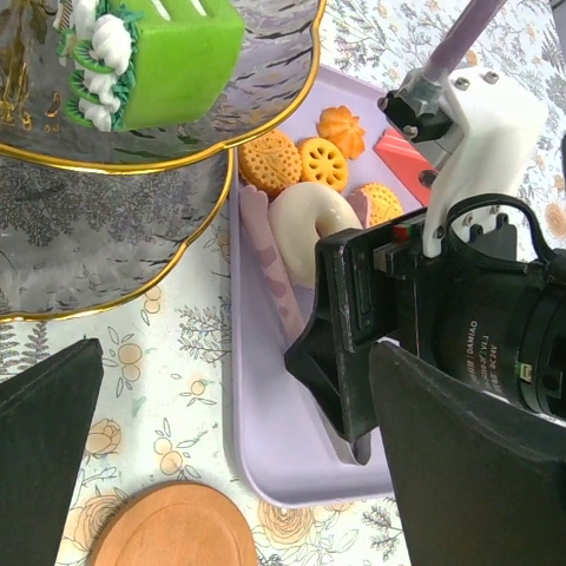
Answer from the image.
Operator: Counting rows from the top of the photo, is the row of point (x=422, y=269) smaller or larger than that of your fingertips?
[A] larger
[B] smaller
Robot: [B] smaller
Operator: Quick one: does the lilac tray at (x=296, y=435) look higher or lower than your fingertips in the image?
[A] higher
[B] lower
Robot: [B] lower
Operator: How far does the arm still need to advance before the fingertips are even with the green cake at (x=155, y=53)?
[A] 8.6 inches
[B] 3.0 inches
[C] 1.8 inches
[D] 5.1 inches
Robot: [C] 1.8 inches
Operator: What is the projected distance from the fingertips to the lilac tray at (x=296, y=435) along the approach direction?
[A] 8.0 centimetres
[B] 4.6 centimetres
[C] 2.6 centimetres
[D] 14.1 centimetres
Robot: [B] 4.6 centimetres
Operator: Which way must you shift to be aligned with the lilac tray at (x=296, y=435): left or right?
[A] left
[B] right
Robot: [B] right
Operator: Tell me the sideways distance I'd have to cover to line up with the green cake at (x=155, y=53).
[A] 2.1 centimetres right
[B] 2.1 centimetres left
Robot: [B] 2.1 centimetres left
